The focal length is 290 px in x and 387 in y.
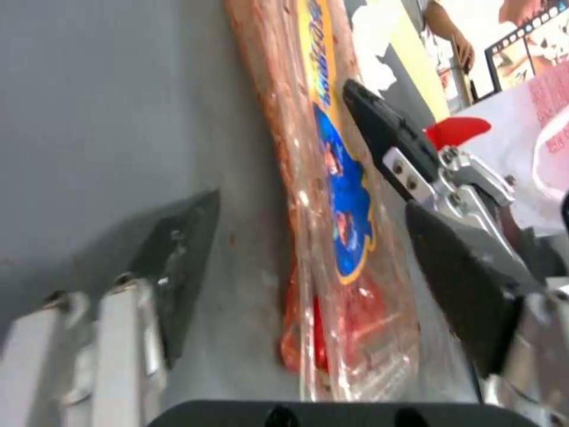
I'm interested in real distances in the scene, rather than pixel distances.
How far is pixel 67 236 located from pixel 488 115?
1.437 ft

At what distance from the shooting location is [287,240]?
151 mm

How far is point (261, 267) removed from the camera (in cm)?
13.4

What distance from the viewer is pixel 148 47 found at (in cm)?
11.6

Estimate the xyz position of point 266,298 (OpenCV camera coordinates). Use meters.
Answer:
(-0.008, 0.029, 0.132)

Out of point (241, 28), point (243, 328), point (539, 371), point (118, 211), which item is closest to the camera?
point (539, 371)

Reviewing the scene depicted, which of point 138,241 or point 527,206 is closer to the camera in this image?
point 138,241

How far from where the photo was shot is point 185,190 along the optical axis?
0.114 meters

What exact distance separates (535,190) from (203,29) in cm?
35.2

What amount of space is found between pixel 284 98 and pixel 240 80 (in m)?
0.033

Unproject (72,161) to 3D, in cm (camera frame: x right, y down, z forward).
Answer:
(-6.5, -1.2, 8.8)

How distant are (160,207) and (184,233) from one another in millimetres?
17

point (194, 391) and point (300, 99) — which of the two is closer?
point (194, 391)

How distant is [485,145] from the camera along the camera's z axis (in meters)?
0.354

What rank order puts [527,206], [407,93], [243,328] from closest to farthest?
1. [243,328]
2. [527,206]
3. [407,93]

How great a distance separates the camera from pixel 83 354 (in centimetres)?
6.9

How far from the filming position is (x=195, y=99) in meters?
0.128

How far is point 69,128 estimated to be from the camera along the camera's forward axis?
0.291ft

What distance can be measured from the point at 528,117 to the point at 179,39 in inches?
15.31

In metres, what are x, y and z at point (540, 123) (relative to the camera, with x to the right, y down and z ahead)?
(0.291, -0.078, 0.324)

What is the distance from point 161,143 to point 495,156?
1.255 ft

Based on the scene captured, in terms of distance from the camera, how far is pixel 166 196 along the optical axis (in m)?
0.108

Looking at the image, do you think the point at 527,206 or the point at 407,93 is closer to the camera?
the point at 527,206
